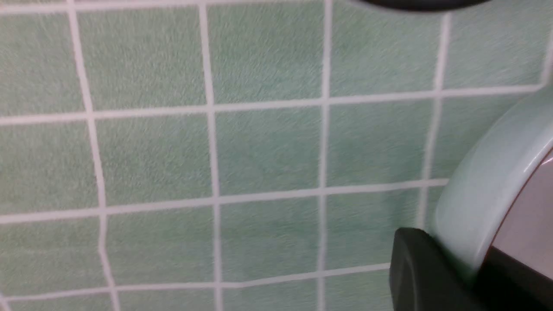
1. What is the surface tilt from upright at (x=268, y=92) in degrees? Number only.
90
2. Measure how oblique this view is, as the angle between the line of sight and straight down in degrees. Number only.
20
